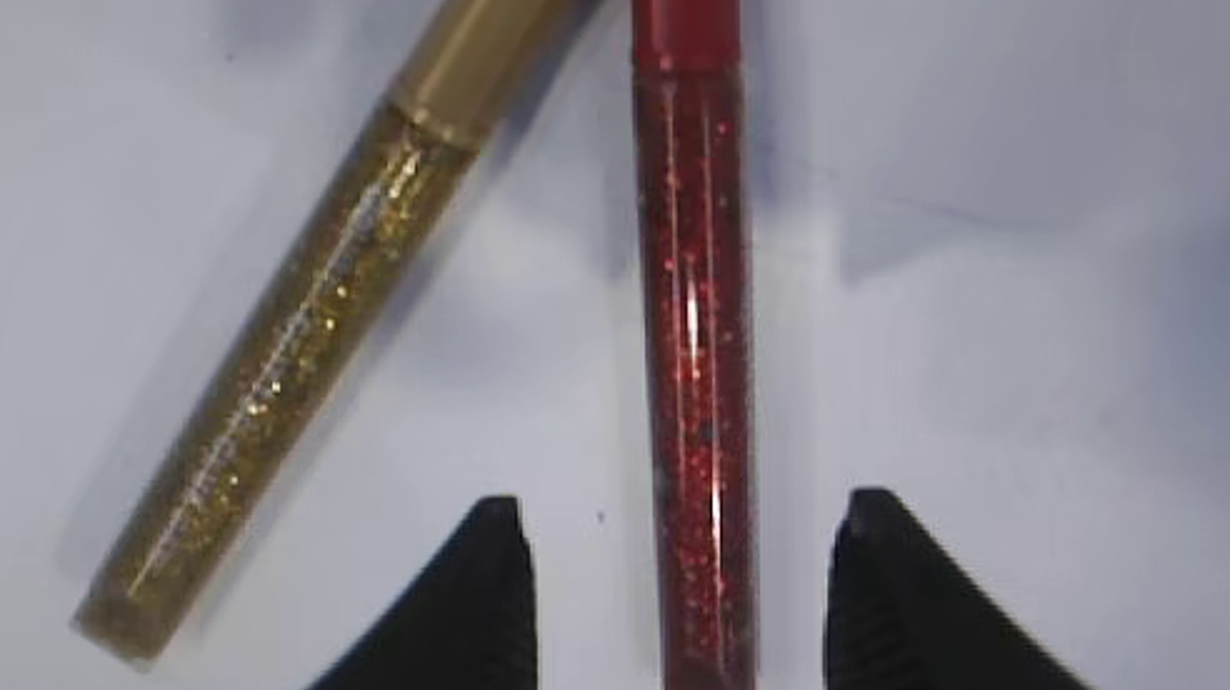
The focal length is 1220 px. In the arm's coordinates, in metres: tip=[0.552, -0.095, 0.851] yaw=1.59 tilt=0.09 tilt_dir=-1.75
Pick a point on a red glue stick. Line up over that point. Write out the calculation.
Red glue stick: pixel (696, 296)
Going straight down, the gripper lands at: (698, 331)
Offset right in the picture ~ 0.000 m
Offset up in the picture ~ 0.005 m
Picture right, in the arm's axes = (cos(yaw), sin(yaw)) = (cos(1.59), sin(1.59)) = (-0.019, 1.000)
Picture up, in the arm's axes = (-sin(yaw), cos(yaw)) = (-1.000, -0.019)
Move = offset right * picture right + offset up * picture up = 0.000 * (-0.019, 1.000) + 0.005 * (-1.000, -0.019) = (-0.005, 0.000) m
Goal = tip + move = (0.552, -0.095) + (-0.005, 0.000) = (0.547, -0.095) m
Length of the move = sqrt((-0.005)**2 + 0.000**2) = 0.005 m
Lined up to begin with (within 0.02 m)? 0.005 < 0.02, so yes
